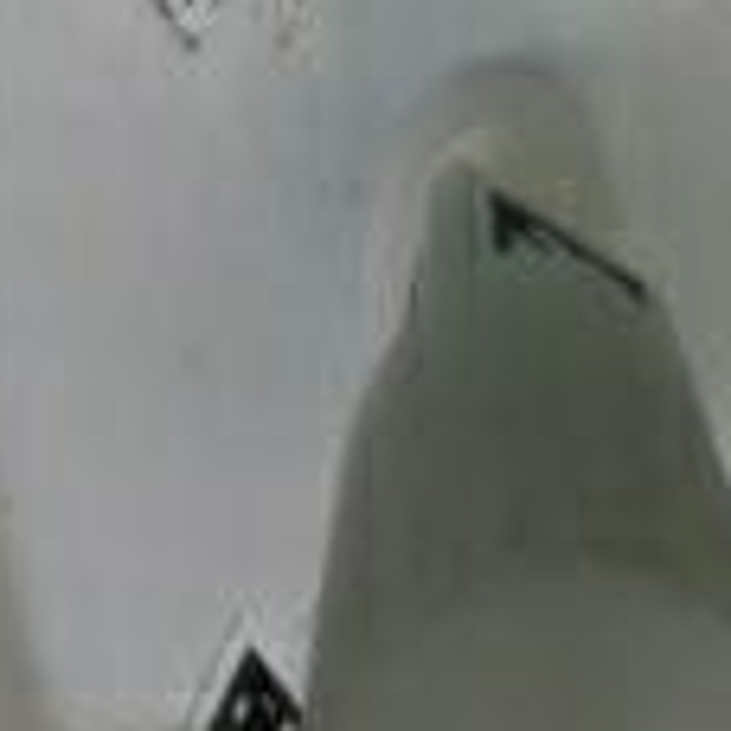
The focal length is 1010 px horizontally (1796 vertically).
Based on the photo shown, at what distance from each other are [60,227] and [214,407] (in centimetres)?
2.7

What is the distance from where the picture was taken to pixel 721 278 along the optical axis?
157mm

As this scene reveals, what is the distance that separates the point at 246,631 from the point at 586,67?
7.6 centimetres

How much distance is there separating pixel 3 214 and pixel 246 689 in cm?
5.7

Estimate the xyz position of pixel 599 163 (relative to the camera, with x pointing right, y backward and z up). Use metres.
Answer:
(0.036, -0.154, 0.018)

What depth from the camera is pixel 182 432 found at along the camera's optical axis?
0.540 feet

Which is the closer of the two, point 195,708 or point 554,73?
point 554,73

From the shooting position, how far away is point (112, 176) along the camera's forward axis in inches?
6.18

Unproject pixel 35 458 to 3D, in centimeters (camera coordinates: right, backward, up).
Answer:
(-5.1, -16.6, -0.8)

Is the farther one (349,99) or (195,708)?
(195,708)

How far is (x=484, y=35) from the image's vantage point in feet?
0.50

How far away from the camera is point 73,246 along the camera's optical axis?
15.9cm

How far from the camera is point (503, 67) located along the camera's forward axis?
152mm

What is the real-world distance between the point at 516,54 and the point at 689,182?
1.19 inches

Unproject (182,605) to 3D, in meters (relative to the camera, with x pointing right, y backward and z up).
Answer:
(-0.029, -0.170, -0.022)

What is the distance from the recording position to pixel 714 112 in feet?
0.50

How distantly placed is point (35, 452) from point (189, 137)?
1.48 inches

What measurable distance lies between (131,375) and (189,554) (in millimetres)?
19

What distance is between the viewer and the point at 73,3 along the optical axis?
15.2 cm

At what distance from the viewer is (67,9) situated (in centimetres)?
15.2
